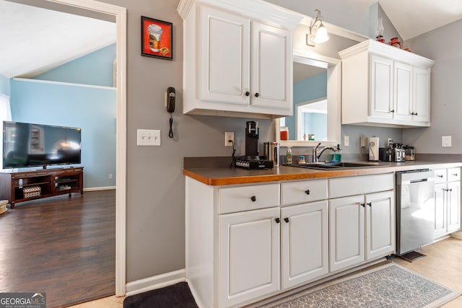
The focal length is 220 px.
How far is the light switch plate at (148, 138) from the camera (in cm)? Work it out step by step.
Opposite edges: (136, 137), (160, 137)
True size across the line of sight ≈ 18.5 cm
Apparent size = 160 - 136 = 24 px
Depth = focal length · true size / apparent size = 220 · 18.5 / 24 = 169.6 cm
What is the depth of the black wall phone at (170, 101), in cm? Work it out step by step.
Opposite edges: (171, 86), (170, 113)
True size across the line of sight ≈ 20.6 cm
Apparent size = √((171 - 170)² + (113 - 86)²) = 27 px
Depth = focal length · true size / apparent size = 220 · 20.6 / 27 = 167.9 cm
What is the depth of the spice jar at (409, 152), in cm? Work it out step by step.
Opposite edges: (408, 145), (410, 160)
True size across the line of sight ≈ 20.9 cm
Apparent size = √((410 - 408)² + (160 - 145)²) = 15 px
Depth = focal length · true size / apparent size = 220 · 20.9 / 15 = 306.5 cm
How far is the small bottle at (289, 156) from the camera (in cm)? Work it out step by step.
Opposite edges: (289, 147), (288, 164)
True size across the line of sight ≈ 17.8 cm
Apparent size = √((289 - 288)² + (164 - 147)²) = 17 px
Depth = focal length · true size / apparent size = 220 · 17.8 / 17 = 230.4 cm
